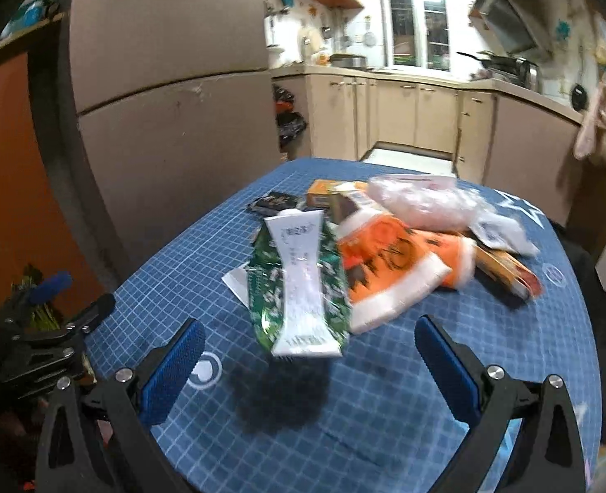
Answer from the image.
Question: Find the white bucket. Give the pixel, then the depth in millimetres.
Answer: can't see any white bucket

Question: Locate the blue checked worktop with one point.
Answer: (350,411)

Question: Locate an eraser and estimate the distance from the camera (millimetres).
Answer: not in frame

